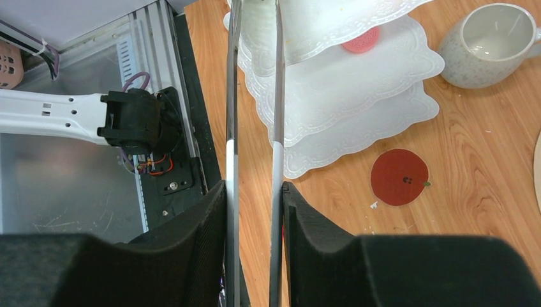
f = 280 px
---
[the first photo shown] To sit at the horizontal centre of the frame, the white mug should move left.
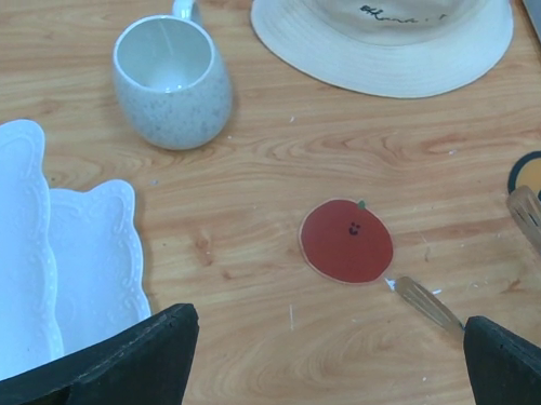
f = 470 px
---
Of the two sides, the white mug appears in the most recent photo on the left.
